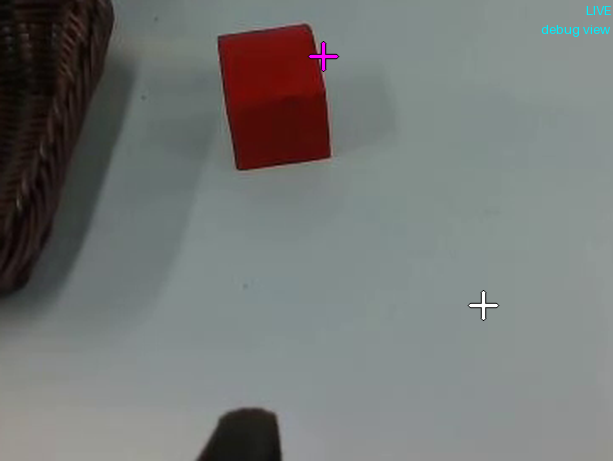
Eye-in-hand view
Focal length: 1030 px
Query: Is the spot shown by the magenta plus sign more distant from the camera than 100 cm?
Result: No.
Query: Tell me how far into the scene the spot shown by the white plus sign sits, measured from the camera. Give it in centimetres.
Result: 45.6 cm.
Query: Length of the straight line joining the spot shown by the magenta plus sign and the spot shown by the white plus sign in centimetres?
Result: 18.3 cm.
